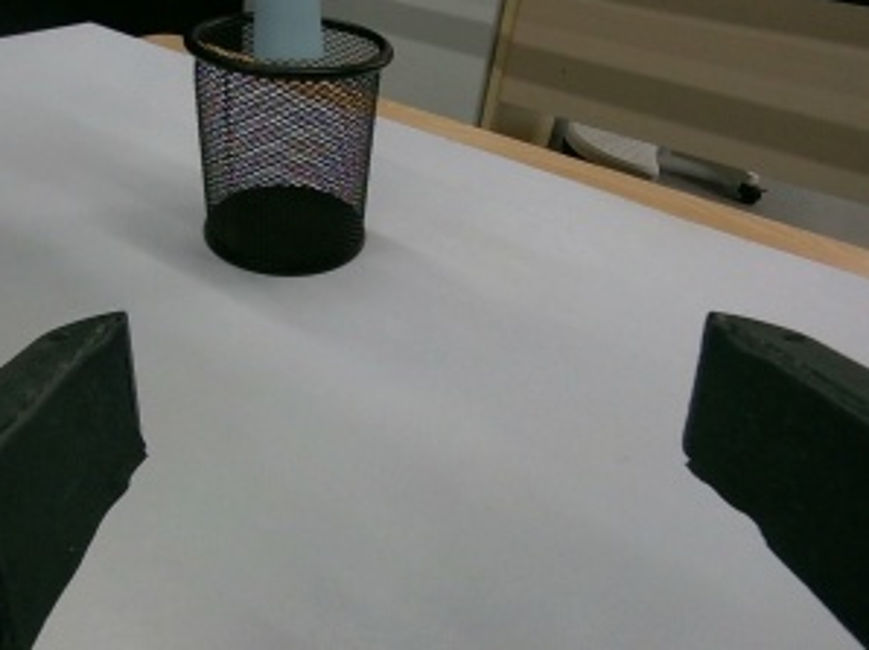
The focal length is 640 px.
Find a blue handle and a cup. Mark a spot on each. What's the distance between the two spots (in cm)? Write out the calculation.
Blue handle: at (284, 1), depth ≈ 25.7 cm
Cup: at (287, 150), depth ≈ 26.7 cm
Offset across the image ≈ 5.8 cm
Depth offset = 26.7 - 25.7 = 1.0 cm
Straight-line distance = sqrt(offset across the image^2 + depth offset^2) = sqrt(5.8^2 + 1.0^2) = 5.9 cm
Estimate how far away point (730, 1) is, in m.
1.161
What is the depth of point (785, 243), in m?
0.415
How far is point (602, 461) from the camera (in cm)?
22.4
